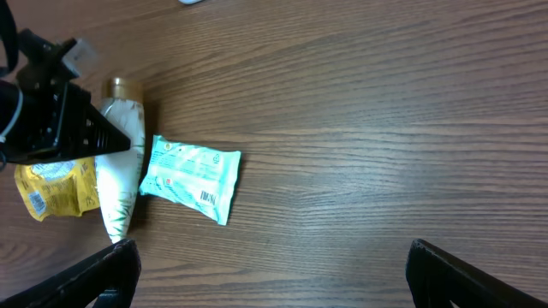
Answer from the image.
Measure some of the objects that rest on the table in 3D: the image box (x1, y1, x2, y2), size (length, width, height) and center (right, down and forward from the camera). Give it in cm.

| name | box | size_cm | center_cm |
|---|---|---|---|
| light blue packet | [140, 135, 241, 226] | [11.5, 8.2, 3.4] | [-10.1, 3.0, 34.3] |

